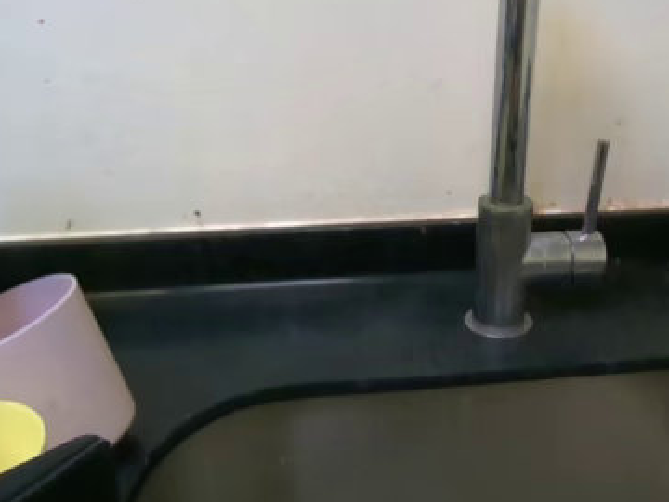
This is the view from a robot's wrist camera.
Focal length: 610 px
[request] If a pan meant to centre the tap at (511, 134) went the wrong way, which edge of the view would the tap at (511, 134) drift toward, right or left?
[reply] right
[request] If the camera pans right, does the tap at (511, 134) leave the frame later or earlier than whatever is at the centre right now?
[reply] later
